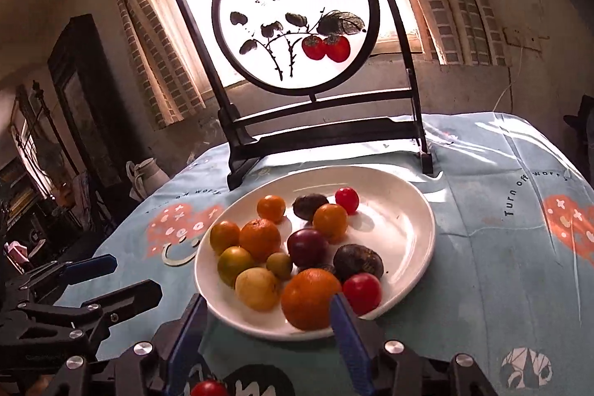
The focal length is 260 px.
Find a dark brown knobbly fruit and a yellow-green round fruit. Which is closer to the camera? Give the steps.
Dark brown knobbly fruit: pixel (306, 205), depth ≈ 29.0 cm
Yellow-green round fruit: pixel (235, 259), depth ≈ 24.3 cm
Depths: 24.3 < 29.0
Closer to the camera: yellow-green round fruit
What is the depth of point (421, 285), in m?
0.187
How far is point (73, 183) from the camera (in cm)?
159.8
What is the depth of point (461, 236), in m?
0.200
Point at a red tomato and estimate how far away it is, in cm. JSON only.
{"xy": [361, 289], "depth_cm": 16.2}
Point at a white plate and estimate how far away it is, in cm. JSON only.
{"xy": [394, 220], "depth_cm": 25.6}
